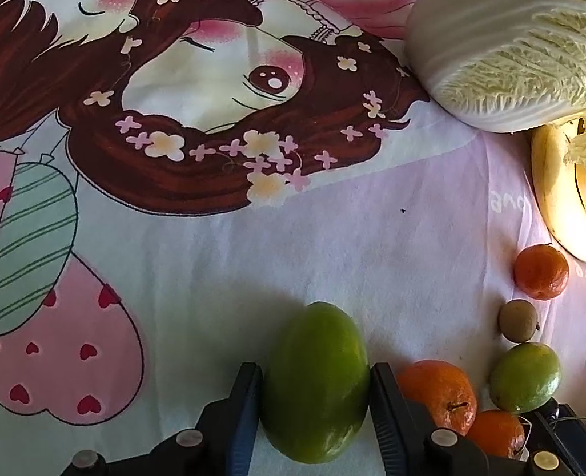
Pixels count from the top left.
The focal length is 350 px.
In camera coordinates, point (184,456) has a depth of 2.5 inches.
Along the optical axis, point (462,96) is offset behind the cartoon-print cloth seen at (200,256) by 2.1 inches.
Between point (178,56) and point (92,246), the greater distance from the camera belongs to point (178,56).
The camera sees point (583,356) at a depth of 7.6 inches.
The scene depth at the green mango seen at (317,405) is 3.8 inches.
In the real scene, the cartoon-print cloth seen at (200,256) and the green mango seen at (317,405) are separated by 2.7 inches, point to point.
The distance from the camera to point (164,48) is 5.9 inches.
The z-distance from the camera to point (216,157) is 5.7 inches.
